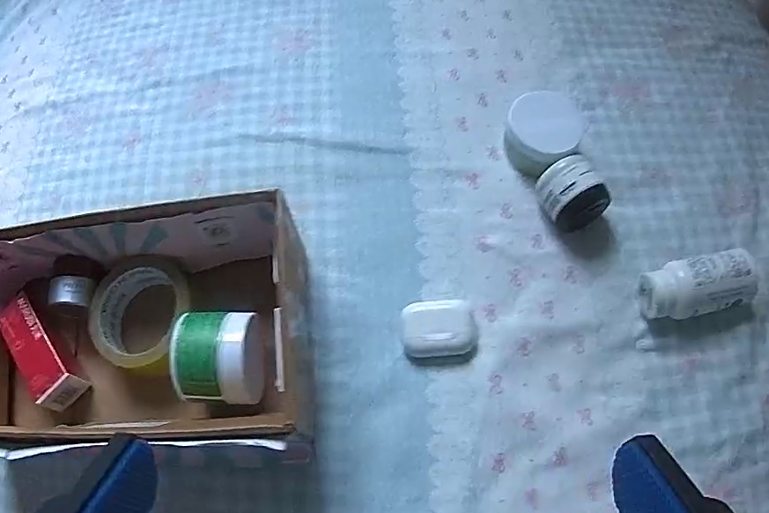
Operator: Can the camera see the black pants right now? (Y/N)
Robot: N.
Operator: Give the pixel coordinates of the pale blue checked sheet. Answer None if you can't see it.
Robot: (223, 81)
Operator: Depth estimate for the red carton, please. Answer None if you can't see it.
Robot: 15.1 inches.
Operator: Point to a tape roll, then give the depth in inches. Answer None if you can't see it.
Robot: (135, 315), 17.1 inches
